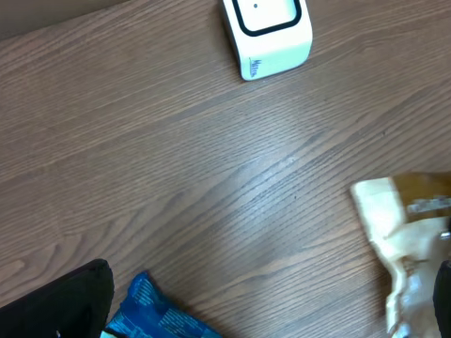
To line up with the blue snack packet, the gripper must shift left.
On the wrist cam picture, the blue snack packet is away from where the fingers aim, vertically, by 19.6 cm down.
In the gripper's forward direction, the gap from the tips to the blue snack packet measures 13.6 cm.
